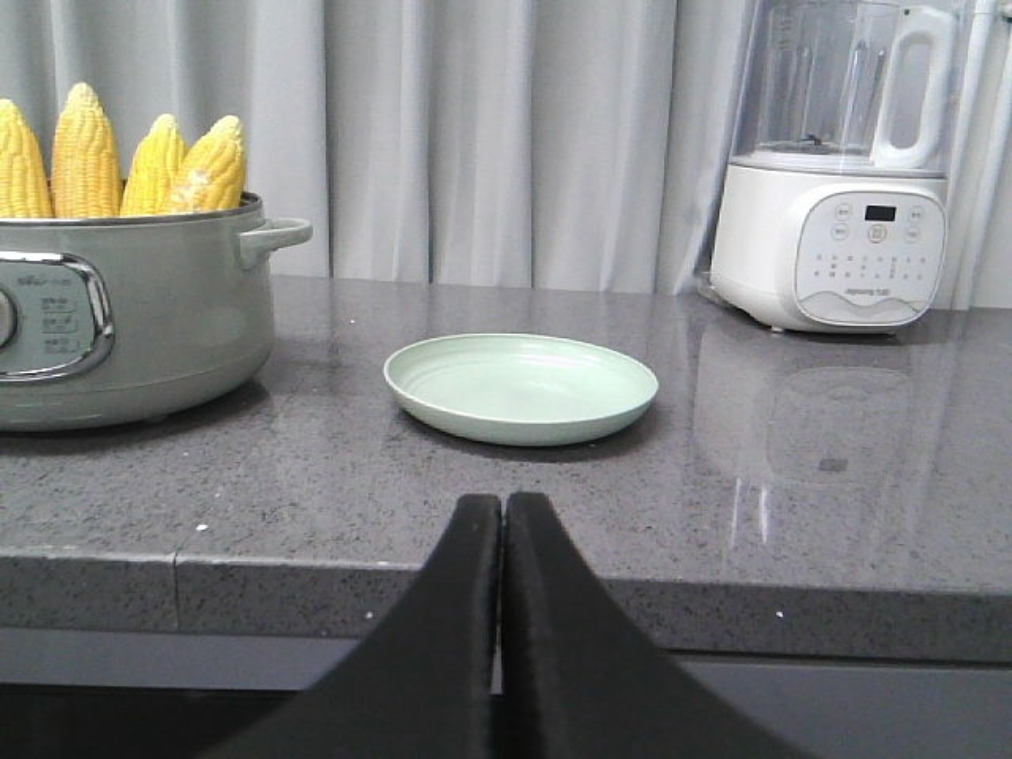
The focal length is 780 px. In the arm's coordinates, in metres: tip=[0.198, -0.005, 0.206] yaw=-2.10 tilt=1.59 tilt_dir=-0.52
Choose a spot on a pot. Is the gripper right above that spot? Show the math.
Pot: pixel (138, 317)
Spot straight below the gripper: below the picture
Gap right in the picture ≈ -0.211 m
Gap up in the picture ≈ 0.340 m
Picture right, in the arm's axes = (cos(yaw), sin(yaw)) = (cos(-2.10), sin(-2.10)) = (-0.505, -0.863)
Picture up, in the arm's axes = (-sin(yaw), cos(yaw)) = (0.863, -0.505)
Move = gap right * picture right + gap up * picture up = -0.211 * (-0.505, -0.863) + 0.340 * (0.863, -0.505) = (0.400, 0.010) m
Target = tip + move = (0.198, -0.005) + (0.400, 0.010) = (0.598, 0.005) m
Distance to move = sqrt(0.400^2 + 0.010^2) = 0.400 m
Lined up (within 0.02 m)? 0.400 >= 0.02, so no
